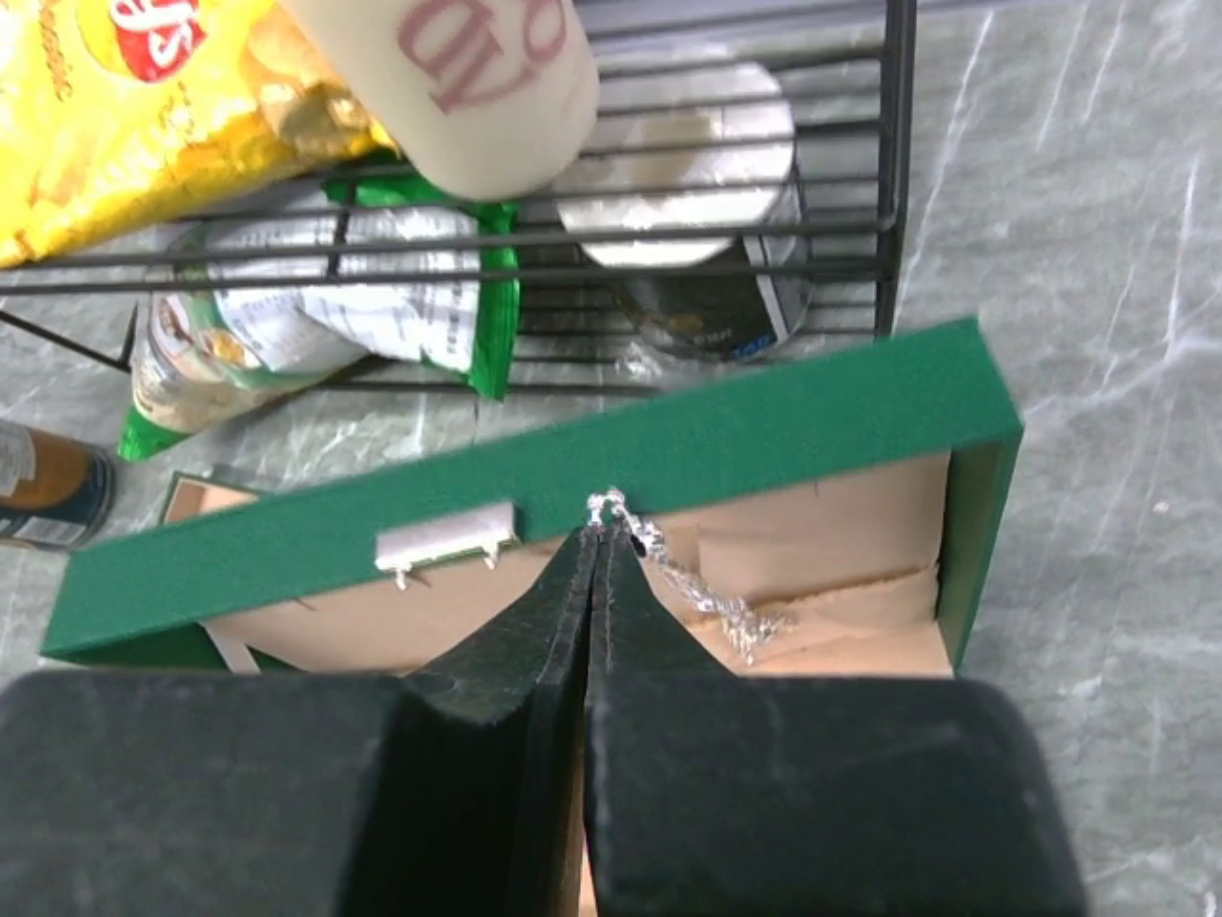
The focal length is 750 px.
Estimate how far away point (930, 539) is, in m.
0.218
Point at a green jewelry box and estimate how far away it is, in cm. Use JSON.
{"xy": [863, 497], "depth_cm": 19.7}
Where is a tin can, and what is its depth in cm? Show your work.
Location: (58, 482)
Endpoints: (57, 436), (57, 549)
Size in the image = 549 − 436 = 113 px
True size ≈ 7.0 cm
Distance from the camera = focal length × true size / size in the image = 750 × 7.0 / 113 = 46.5 cm
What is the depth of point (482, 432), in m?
0.419
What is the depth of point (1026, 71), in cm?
38.9
